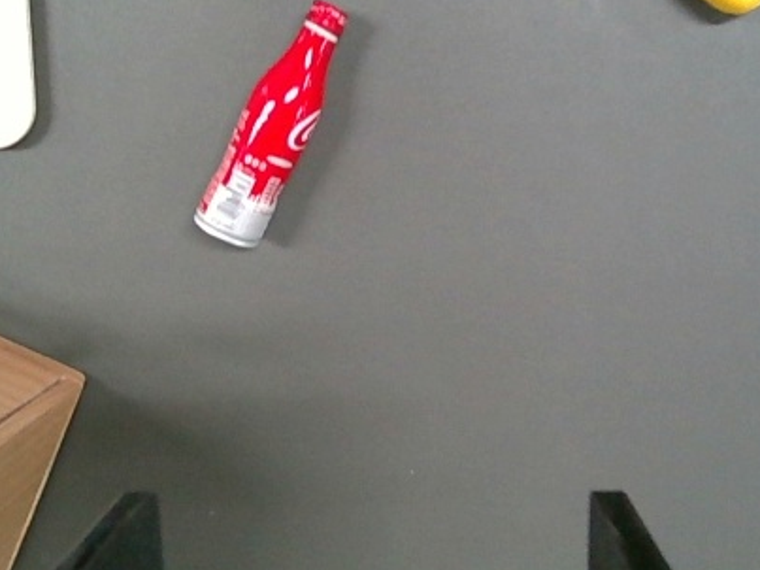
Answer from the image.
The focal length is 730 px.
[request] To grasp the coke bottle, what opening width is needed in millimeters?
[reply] ~49 mm.
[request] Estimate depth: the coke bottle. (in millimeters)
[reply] ~521 mm.
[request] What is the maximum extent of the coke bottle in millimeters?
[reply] ~188 mm.
